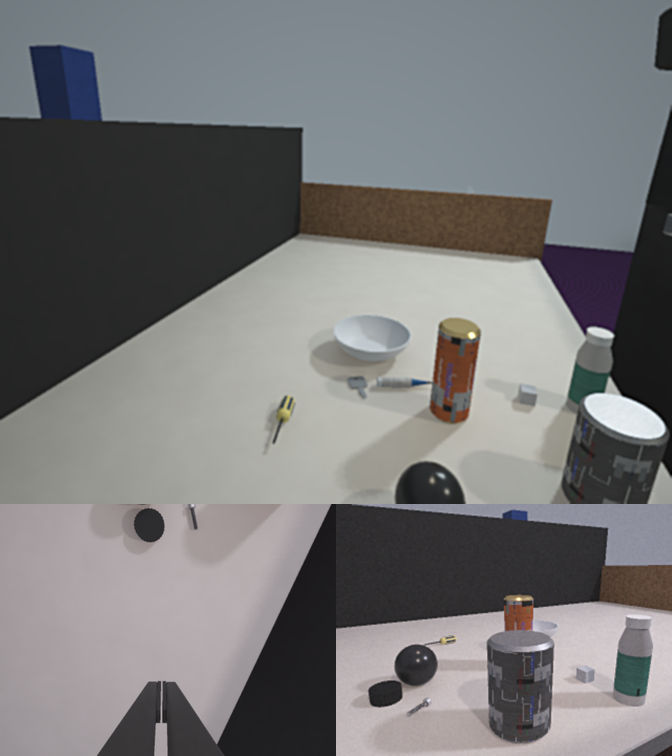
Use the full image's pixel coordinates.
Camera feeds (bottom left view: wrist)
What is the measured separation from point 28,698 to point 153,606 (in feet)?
0.889

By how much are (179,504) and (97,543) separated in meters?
0.136

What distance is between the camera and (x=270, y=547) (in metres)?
0.381

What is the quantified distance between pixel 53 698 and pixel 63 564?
22.8 centimetres

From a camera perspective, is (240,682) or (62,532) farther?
(240,682)

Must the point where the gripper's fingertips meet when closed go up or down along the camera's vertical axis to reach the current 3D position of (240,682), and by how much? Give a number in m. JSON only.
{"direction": "down", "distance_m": 0.053}

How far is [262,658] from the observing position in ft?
3.200

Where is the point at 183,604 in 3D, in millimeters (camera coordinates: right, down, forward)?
(24, -41, 399)

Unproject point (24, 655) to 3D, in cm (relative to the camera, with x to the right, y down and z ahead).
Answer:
(-24.1, 4.3, 41.9)

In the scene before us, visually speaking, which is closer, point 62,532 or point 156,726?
point 62,532

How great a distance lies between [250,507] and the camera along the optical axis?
14.58 inches

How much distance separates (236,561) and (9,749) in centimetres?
51.1

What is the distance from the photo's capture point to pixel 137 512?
37.3 cm

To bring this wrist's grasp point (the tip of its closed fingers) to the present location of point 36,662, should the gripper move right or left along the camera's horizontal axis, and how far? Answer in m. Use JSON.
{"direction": "left", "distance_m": 0.216}

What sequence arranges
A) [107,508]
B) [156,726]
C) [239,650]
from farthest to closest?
[156,726], [239,650], [107,508]

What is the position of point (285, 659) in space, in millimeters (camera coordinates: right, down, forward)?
(383, 97, 819)

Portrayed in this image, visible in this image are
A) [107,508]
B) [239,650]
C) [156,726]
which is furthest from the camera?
[156,726]

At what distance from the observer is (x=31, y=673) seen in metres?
0.425

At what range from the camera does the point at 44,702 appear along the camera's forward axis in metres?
0.435

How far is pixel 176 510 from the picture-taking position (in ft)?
1.222

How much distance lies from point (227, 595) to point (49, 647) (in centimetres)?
30.2

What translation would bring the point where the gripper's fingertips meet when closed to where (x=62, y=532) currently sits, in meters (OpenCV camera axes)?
(-0.155, -0.183, 0.222)

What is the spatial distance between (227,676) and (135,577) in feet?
0.726

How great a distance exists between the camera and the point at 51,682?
42.8 cm

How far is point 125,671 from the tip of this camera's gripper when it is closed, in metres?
0.275

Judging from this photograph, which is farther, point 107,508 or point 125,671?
point 125,671

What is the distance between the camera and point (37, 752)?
17.90 inches
